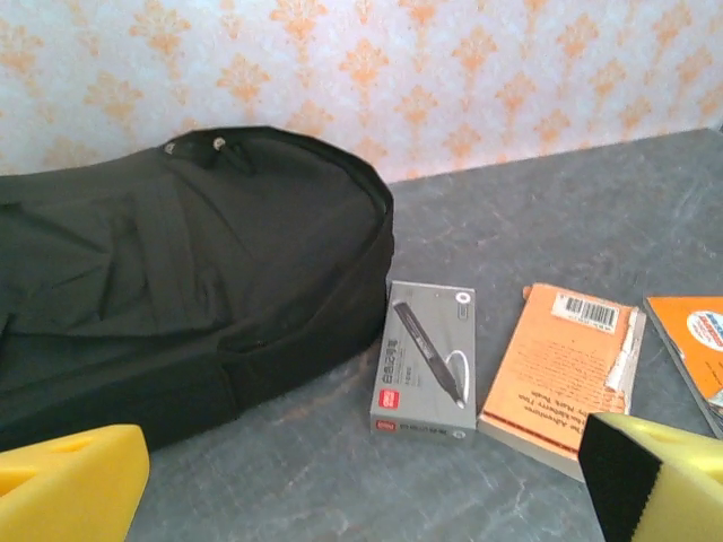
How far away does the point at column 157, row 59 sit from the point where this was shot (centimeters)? about 46.9 centimeters
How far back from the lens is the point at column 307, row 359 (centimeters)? about 37.4 centimeters
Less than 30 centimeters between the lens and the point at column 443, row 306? no
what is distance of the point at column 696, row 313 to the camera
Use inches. about 17.4 inches
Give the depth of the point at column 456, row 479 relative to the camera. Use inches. about 13.7 inches
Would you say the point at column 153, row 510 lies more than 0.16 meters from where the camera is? yes
